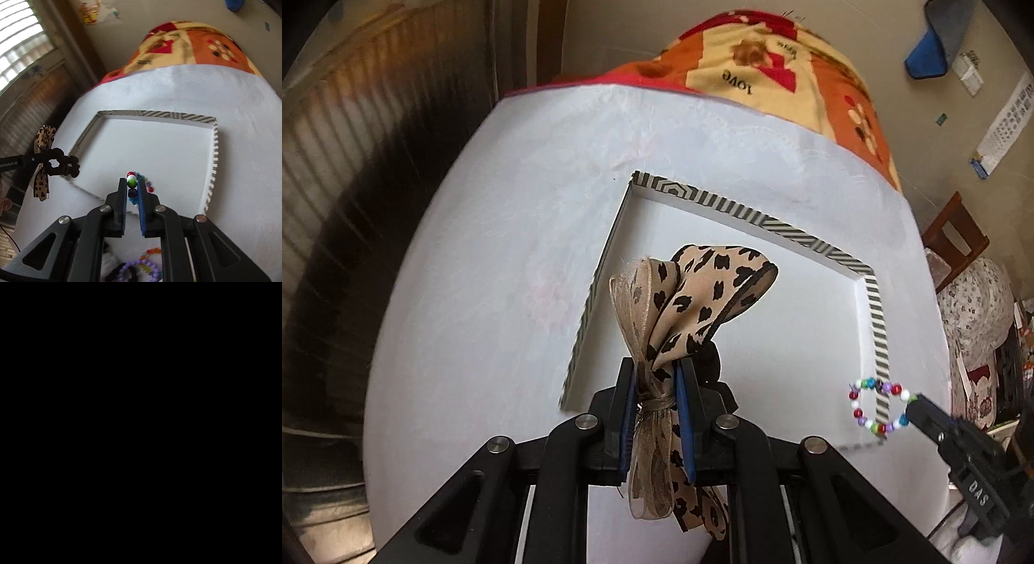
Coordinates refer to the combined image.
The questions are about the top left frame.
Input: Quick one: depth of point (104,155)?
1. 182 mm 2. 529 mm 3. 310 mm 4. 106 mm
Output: 3.
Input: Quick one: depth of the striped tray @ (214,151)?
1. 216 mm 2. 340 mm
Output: 1.
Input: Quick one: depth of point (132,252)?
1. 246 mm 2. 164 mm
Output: 2.
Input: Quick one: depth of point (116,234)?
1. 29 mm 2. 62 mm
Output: 2.
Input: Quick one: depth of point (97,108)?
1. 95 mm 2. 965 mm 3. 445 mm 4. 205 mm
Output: 3.
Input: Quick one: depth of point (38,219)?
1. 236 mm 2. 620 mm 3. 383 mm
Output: 1.
